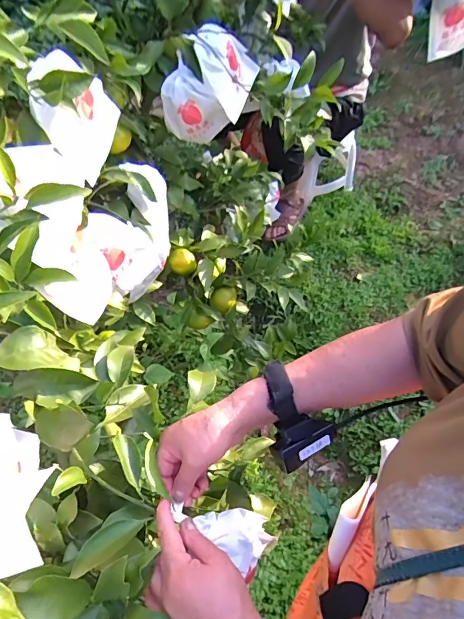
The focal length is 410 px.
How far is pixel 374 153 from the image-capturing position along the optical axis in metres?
1.933

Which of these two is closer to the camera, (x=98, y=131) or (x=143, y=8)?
(x=98, y=131)

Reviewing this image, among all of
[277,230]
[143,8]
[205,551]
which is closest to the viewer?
[205,551]

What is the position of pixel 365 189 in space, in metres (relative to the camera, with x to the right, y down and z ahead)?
(0.546, -0.473, 1.802)

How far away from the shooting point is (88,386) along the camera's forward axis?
1.382 ft

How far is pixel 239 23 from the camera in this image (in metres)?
1.019

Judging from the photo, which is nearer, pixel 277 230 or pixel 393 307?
pixel 393 307

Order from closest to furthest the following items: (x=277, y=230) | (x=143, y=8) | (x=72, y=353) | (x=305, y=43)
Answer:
(x=72, y=353) → (x=143, y=8) → (x=305, y=43) → (x=277, y=230)

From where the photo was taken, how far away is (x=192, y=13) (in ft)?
3.133

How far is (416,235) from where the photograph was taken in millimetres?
1664

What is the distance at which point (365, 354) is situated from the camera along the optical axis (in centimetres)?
40.1

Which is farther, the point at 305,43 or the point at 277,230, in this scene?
the point at 277,230

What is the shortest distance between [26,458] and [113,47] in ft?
2.346

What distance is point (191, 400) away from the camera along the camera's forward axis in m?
0.479

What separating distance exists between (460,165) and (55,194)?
74.93 inches

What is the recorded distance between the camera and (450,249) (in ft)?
5.247

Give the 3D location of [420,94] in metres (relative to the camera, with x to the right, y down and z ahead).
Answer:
(0.898, -0.997, 2.168)

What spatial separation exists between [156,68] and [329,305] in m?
0.883

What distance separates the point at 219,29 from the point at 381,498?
2.892 ft

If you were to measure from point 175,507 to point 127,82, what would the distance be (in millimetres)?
711

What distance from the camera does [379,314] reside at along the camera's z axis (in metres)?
1.407

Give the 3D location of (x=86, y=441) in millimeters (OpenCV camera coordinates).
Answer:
(-165, 151, 441)

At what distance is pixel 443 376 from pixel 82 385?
35.2 centimetres
